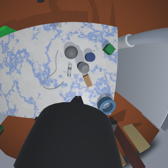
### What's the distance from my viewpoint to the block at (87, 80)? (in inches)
17.8 inches.

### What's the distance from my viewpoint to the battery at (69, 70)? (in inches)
16.8 inches.

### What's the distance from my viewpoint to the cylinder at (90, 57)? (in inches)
15.8 inches.

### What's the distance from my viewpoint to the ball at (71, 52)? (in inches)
14.0 inches.

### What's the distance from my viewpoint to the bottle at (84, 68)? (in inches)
12.0 inches.

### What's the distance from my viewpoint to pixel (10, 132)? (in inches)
56.7 inches.

